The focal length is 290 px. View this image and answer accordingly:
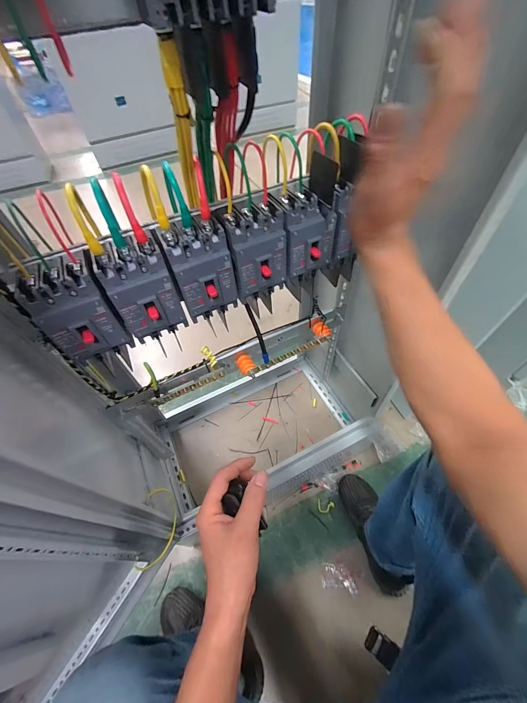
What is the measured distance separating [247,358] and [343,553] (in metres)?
0.580

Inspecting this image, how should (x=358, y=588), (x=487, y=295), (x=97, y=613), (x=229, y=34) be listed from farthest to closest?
(x=358, y=588), (x=487, y=295), (x=97, y=613), (x=229, y=34)

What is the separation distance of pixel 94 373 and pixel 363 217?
0.480 m

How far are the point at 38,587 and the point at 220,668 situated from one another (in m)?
0.267

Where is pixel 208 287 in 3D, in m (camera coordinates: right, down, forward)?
(-0.073, -0.086, 0.393)

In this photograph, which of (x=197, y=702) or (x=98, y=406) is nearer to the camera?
(x=197, y=702)

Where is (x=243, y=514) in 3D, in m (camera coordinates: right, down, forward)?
(-0.022, 0.177, 0.320)

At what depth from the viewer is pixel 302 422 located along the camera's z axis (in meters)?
0.982

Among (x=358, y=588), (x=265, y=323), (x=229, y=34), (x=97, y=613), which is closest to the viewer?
(x=229, y=34)

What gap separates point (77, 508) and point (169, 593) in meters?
0.545

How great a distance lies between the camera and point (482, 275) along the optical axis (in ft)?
2.058

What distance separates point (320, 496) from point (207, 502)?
61.3 cm

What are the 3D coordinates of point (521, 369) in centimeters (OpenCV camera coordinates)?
(70.3, 5.0, 80.2)

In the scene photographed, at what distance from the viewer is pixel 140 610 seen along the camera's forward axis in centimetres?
72.8

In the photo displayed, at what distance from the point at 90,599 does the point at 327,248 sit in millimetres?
667

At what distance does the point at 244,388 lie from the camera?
108.4 cm

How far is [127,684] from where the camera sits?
29.4cm

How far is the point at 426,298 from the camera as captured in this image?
0.325 metres

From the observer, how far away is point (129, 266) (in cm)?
35.5

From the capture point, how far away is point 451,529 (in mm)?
405

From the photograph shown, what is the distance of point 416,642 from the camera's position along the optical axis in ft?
1.344

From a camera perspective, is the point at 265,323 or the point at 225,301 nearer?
the point at 225,301

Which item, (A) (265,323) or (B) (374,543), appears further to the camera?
(A) (265,323)
